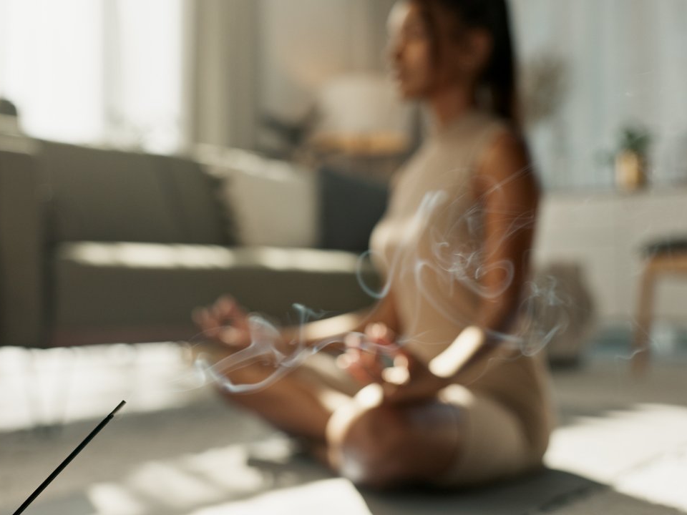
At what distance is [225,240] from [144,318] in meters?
0.81

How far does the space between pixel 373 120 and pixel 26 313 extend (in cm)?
278

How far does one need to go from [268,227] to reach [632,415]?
116 cm

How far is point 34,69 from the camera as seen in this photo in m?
2.87

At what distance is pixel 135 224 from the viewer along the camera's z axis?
6.65 feet

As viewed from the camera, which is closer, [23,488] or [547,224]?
[23,488]

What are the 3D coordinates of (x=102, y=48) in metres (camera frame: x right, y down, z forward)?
(-1.04, -0.90, 3.16)

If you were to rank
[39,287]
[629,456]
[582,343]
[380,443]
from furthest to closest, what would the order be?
[582,343], [39,287], [629,456], [380,443]

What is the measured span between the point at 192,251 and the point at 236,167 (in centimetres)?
64

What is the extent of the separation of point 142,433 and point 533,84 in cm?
357

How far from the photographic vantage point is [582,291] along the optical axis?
2.60 metres

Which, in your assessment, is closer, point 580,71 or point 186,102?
point 186,102

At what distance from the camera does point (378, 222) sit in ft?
8.61

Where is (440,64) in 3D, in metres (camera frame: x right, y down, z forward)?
(0.11, -0.22, 0.87)

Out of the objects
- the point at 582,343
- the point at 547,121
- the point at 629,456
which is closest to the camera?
the point at 629,456

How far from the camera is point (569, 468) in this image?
995 mm

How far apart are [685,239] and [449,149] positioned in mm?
1507

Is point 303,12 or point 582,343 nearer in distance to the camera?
point 582,343

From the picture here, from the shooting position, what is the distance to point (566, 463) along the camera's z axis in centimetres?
103

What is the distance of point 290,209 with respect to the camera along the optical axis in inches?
92.8

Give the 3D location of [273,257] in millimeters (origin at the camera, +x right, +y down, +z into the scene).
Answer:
(-181, 1, 1914)

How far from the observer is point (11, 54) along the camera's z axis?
9.15 feet

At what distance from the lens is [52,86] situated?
2.96 metres
